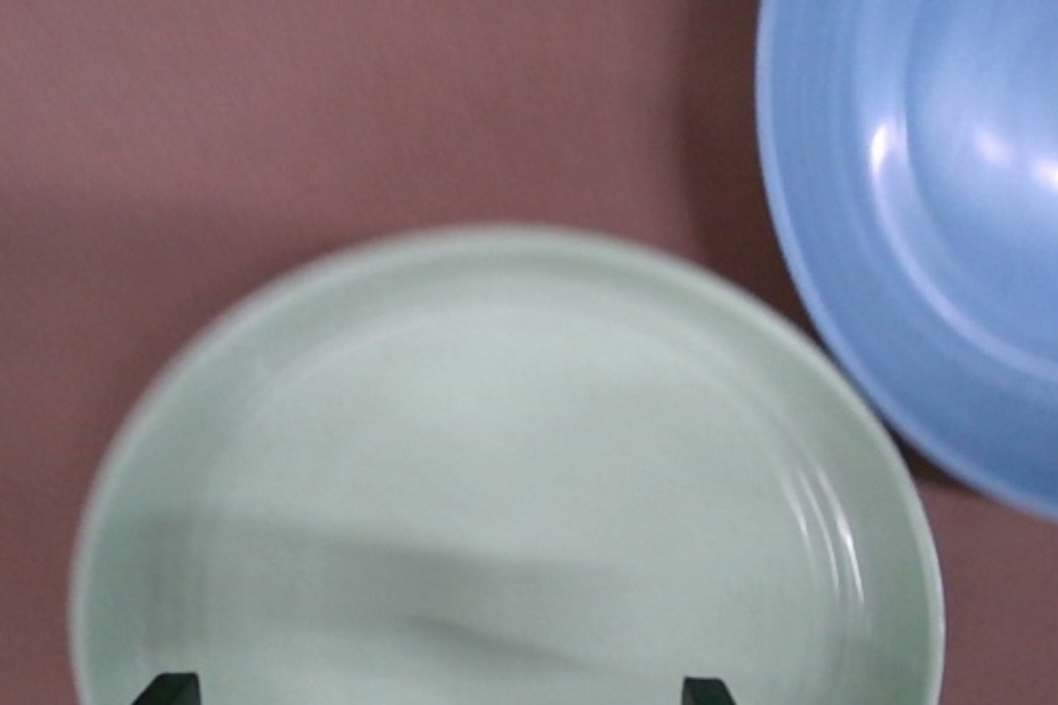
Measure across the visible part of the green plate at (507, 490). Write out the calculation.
Actual size ≈ 19.0 cm
Edge pixels: (74, 569), (938, 569)
Size in pixels = 938 - 74 = 864 px
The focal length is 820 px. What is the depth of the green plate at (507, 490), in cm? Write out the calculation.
Distance = focal length × actual size / size in pixels = 820 × 19.0 / 864 = 18.0 cm
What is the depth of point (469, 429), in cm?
19.6
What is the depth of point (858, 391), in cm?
17.2
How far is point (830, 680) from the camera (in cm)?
19.8
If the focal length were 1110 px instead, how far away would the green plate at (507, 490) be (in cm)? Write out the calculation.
Distance = focal length × actual size / size in pixels = 1110 × 19.0 / 864 = 24.4 cm
